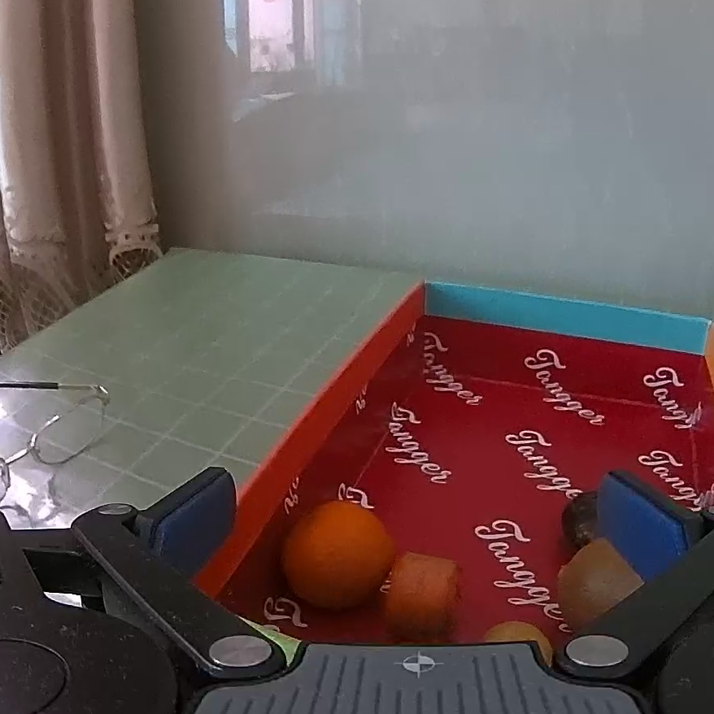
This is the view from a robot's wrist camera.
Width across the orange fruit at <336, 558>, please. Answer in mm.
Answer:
38
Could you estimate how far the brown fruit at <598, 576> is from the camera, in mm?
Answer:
181
